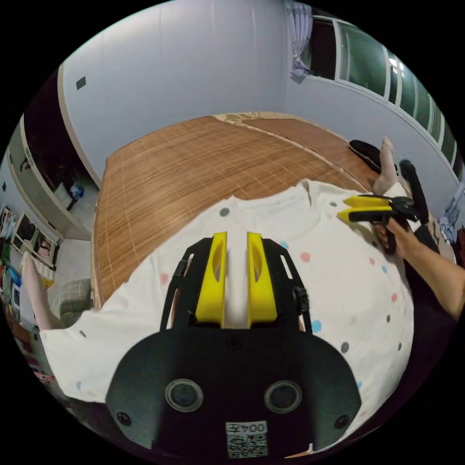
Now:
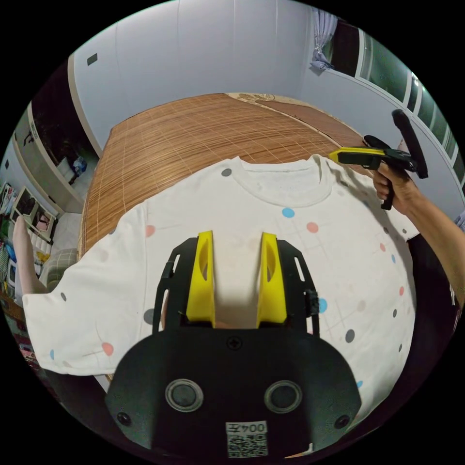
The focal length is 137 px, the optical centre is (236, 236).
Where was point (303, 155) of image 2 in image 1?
[291, 180]
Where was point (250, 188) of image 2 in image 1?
[244, 225]
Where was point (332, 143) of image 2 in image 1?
[318, 159]
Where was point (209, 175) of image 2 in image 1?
[209, 216]
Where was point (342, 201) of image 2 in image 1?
[329, 223]
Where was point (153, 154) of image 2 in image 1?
[153, 192]
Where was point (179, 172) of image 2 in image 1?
[180, 213]
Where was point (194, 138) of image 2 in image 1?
[189, 173]
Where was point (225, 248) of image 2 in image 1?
[229, 283]
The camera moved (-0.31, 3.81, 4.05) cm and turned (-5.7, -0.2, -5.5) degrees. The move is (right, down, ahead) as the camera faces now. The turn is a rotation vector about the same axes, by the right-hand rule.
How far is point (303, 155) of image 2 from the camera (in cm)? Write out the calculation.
Match in image 1: (291, 180)
Lens distortion: too large to triangulate
Depth by eye ~ 31.9 cm
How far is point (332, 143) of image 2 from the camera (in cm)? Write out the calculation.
Match in image 1: (318, 159)
Lens distortion: too large to triangulate
Depth by eye ~ 39.5 cm
